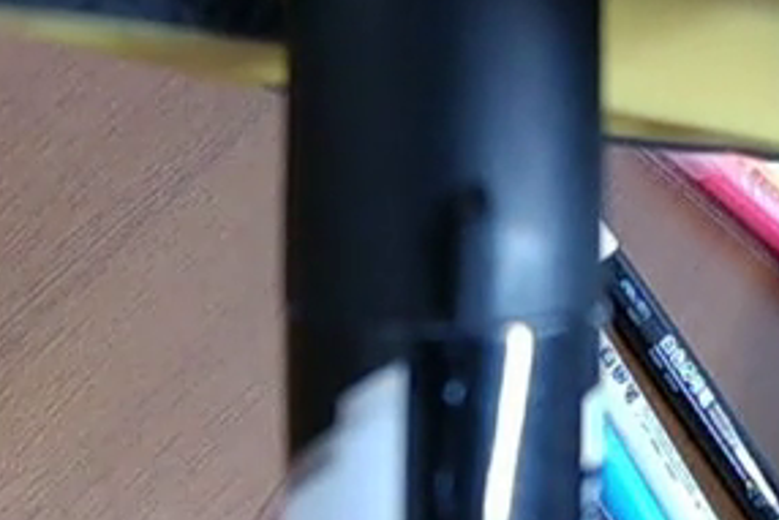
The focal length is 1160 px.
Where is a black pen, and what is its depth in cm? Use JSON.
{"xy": [439, 407], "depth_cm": 4.6}
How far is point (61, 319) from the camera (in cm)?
23.9
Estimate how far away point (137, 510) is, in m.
0.232
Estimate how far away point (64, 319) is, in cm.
23.9
